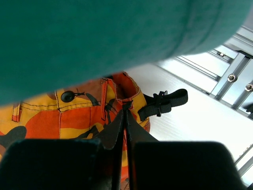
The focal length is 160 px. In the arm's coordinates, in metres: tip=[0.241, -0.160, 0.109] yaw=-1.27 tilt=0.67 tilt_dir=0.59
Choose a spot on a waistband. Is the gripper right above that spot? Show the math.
Waistband: at (126, 92)
Going straight down, the gripper lands at: (128, 107)
Gap right in the picture ≈ -0.010 m
Gap up in the picture ≈ 0.008 m
Picture right, in the arm's axes = (cos(yaw), sin(yaw)) = (cos(-1.27), sin(-1.27)) = (0.296, -0.955)
Picture up, in the arm's axes = (-sin(yaw), cos(yaw)) = (0.955, 0.296)
Move = gap right * picture right + gap up * picture up = -0.010 * (0.296, -0.955) + 0.008 * (0.955, 0.296) = (0.005, 0.012) m
New position = tip + move = (0.241, -0.160) + (0.005, 0.012) = (0.246, -0.148) m
Distance to move = sqrt(0.005^2 + 0.012^2) = 0.013 m
Lined up (within 0.02 m)? 0.013 < 0.02, so yes
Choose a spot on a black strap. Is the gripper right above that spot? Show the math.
Black strap: at (166, 103)
Going straight down, the gripper lands at: (128, 107)
Gap right in the picture ≈ 0.040 m
Gap up in the picture ≈ 0.003 m
Picture right, in the arm's axes = (cos(yaw), sin(yaw)) = (cos(-1.27), sin(-1.27)) = (0.296, -0.955)
Picture up, in the arm's axes = (-sin(yaw), cos(yaw)) = (0.955, 0.296)
Move = gap right * picture right + gap up * picture up = 0.040 * (0.296, -0.955) + 0.003 * (0.955, 0.296) = (0.015, -0.037) m
New position = tip + move = (0.241, -0.160) + (0.015, -0.037) = (0.256, -0.197) m
Distance to move = sqrt(0.015^2 + (-0.037)^2) = 0.040 m
Lined up (within 0.02 m)? 0.040 >= 0.02, so no
